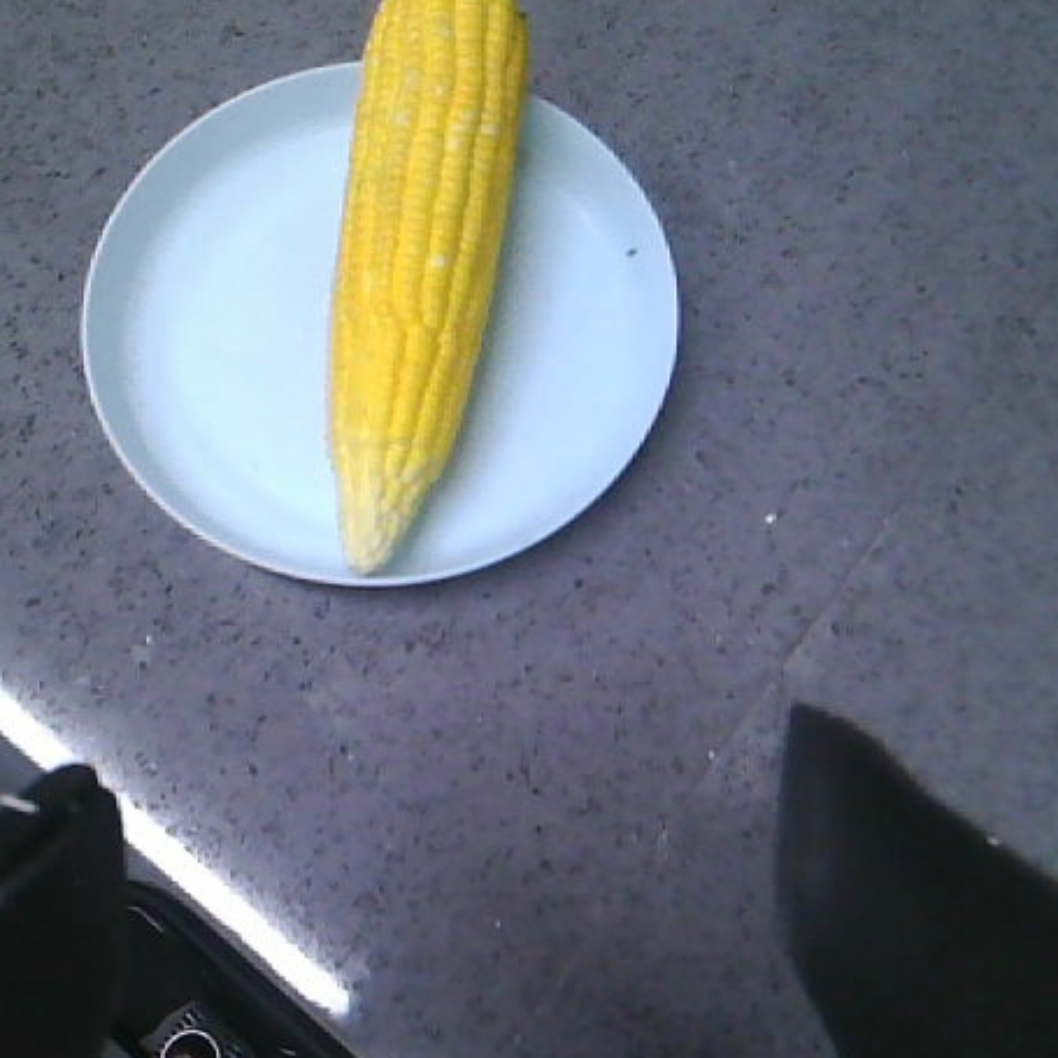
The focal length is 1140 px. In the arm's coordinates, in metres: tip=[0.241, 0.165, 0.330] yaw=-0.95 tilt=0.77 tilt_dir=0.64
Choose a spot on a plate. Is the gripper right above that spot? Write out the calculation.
Plate: pixel (208, 277)
Spot straight below the gripper: (482, 956)
Error right in the picture ≈ -0.086 m
Error up in the picture ≈ 0.213 m
Picture right, in the arm's axes = (cos(yaw), sin(yaw)) = (cos(-0.95), sin(-0.95)) = (0.582, -0.813)
Picture up, in the arm's axes = (-sin(yaw), cos(yaw)) = (0.813, 0.582)
Move = error right × picture right + error up × picture up = -0.086 × (0.582, -0.813) + 0.213 × (0.813, 0.582) = (0.123, 0.194) m
Goal = tip + move = (0.241, 0.165) + (0.123, 0.194) = (0.364, 0.359) m
Distance to move = √(0.123² + 0.194²) = 0.230 m
Lined up (within 0.02 m)? 0.230 ≥ 0.02, so no
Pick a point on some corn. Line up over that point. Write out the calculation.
Corn: pixel (447, 52)
Spot straight below the gripper: (482, 956)
Error right in the picture ≈ -0.004 m
Error up in the picture ≈ 0.247 m
Picture right, in the arm's axes = (cos(yaw), sin(yaw)) = (cos(-0.95), sin(-0.95)) = (0.582, -0.813)
Picture up, in the arm's axes = (-sin(yaw), cos(yaw)) = (0.813, 0.582)
Move = error right × picture right + error up × picture up = -0.004 × (0.582, -0.813) + 0.247 × (0.813, 0.582) = (0.198, 0.147) m
Goal = tip + move = (0.241, 0.165) + (0.198, 0.147) = (0.439, 0.312) m
Distance to move = √(0.198² + 0.147²) = 0.247 m
Lined up before moving (within 0.02 m)? 0.247 ≥ 0.02, so no
